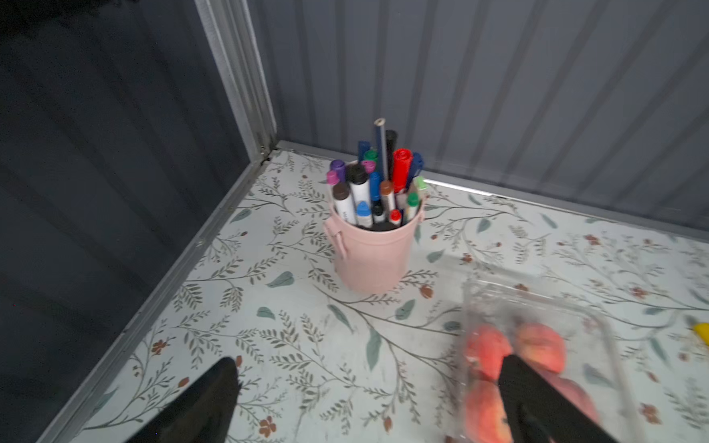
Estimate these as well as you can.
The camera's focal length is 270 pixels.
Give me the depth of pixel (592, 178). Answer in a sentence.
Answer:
It's 40 centimetres away.
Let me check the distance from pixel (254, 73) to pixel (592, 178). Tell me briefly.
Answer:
Around 55 centimetres, point to point.
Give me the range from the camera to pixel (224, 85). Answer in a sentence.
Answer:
Its depth is about 42 centimetres.
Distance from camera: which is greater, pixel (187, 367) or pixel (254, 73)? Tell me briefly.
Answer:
Pixel (254, 73), by depth.
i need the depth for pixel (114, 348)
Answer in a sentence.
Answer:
I'd estimate 29 centimetres.
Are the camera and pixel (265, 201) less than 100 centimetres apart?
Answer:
Yes.
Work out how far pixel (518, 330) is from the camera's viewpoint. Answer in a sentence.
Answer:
That's 25 centimetres.
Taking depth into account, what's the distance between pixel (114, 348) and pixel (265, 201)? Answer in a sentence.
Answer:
They're about 22 centimetres apart.
